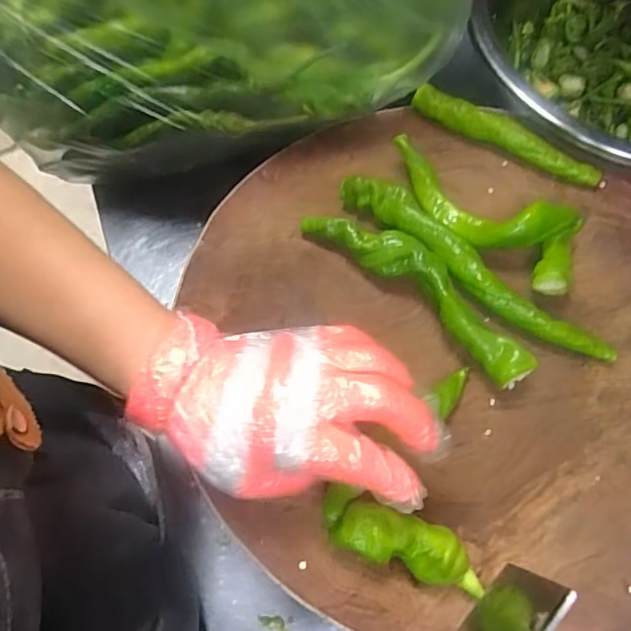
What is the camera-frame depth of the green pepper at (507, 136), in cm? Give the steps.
Opposite edges: (413, 95), (602, 177)
True size across the line of sight ≈ 16.8 cm
Size in the image = √((602 − 413)² + (177 − 95)²) = 206 px
Focal length ≈ 570 px
Depth = focal length × true size ÷ size in the image = 570 × 16.8 ÷ 206 = 46.5 cm
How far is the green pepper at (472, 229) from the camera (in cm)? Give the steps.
Opposite edges: (393, 140), (582, 223)
True size across the line of sight ≈ 15.5 cm
Size in the image = √((582 − 393)² + (223 − 140)²) = 206 px
Depth = focal length × true size ÷ size in the image = 570 × 15.5 ÷ 206 = 42.9 cm
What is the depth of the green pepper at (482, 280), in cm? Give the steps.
Opposite edges: (345, 177), (605, 361)
True size across the line of sight ≈ 23.5 cm
Size in the image = √((605 − 345)² + (361 − 177)²) = 319 px
Depth = focal length × true size ÷ size in the image = 570 × 23.5 ÷ 319 = 42.0 cm
